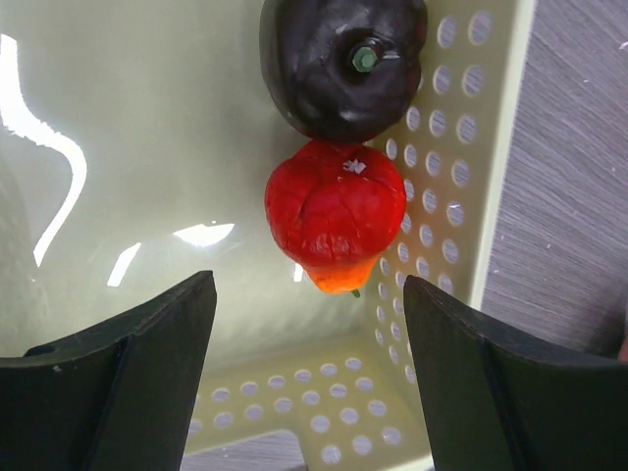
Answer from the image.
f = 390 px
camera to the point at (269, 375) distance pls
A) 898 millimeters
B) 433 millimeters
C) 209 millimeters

C

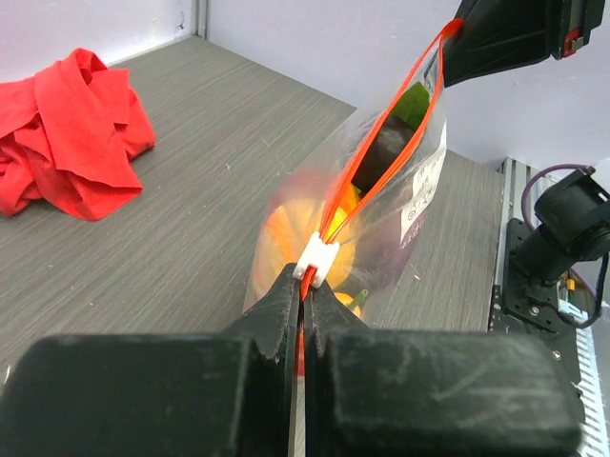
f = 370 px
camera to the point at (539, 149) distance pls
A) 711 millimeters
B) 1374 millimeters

A

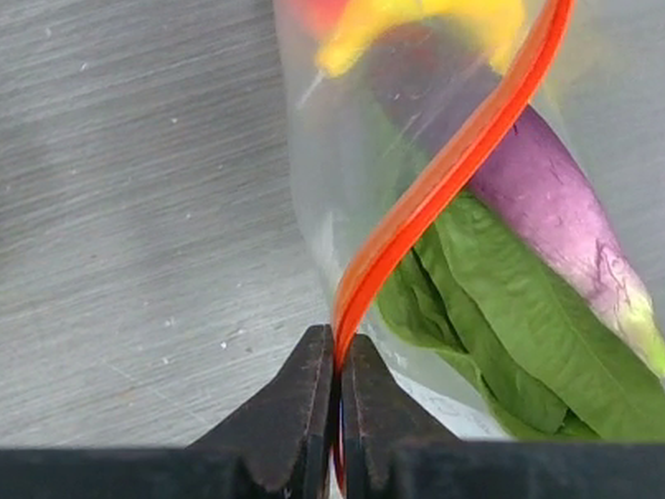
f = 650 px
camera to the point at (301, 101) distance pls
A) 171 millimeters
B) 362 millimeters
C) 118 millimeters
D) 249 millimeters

B

